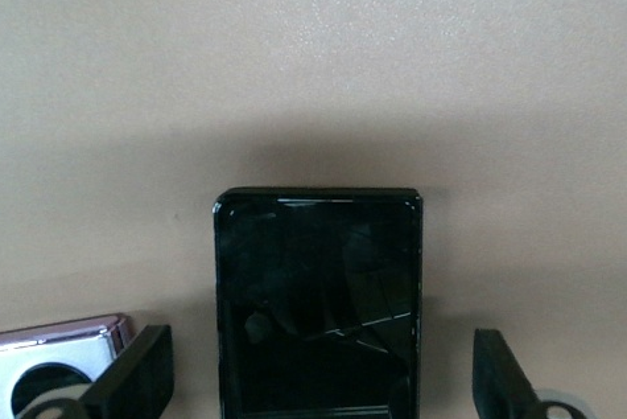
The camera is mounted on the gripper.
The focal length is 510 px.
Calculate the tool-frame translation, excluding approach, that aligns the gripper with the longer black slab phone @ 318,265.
Left by 0.002 metres; up by 0.021 metres
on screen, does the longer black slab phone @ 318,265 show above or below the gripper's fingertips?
Above
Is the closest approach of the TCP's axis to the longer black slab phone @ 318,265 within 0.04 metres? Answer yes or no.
Yes
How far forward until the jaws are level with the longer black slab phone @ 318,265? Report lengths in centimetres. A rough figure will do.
Approximately 1 centimetre
